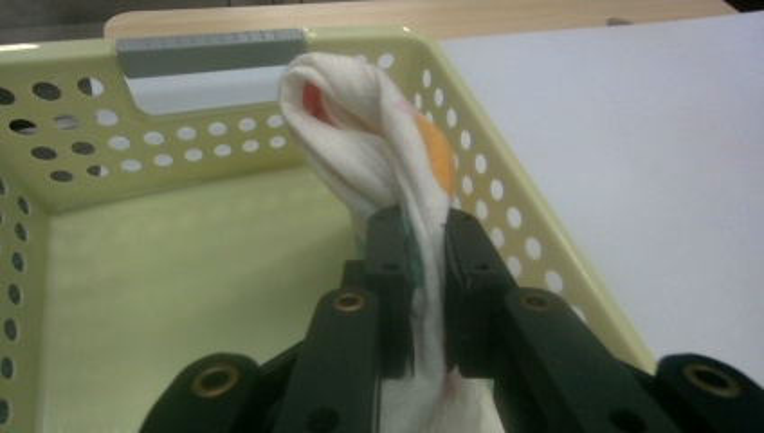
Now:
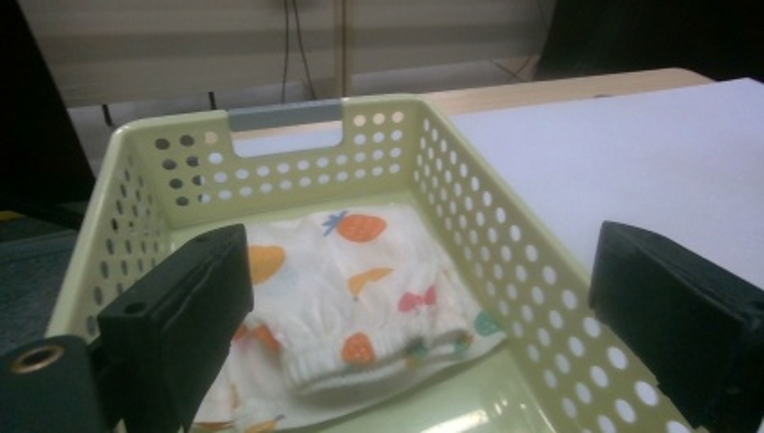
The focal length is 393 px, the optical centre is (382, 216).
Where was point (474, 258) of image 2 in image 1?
hidden
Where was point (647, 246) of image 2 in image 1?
on the gripper
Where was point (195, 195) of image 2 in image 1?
[82, 168]
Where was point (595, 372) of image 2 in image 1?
out of view
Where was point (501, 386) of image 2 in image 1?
out of view
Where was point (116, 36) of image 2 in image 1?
out of view
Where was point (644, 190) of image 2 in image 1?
[661, 161]
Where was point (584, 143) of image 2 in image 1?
[599, 91]
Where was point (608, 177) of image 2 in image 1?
[623, 142]
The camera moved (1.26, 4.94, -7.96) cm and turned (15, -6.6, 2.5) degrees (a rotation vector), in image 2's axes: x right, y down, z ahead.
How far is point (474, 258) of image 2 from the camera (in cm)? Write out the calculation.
In image 1: hidden, so can't triangulate
Depth by eye ≈ 25.1 cm
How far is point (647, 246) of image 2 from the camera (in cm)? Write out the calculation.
In image 1: it moves with the camera, so can't triangulate
Depth by eye ≈ 7.9 cm
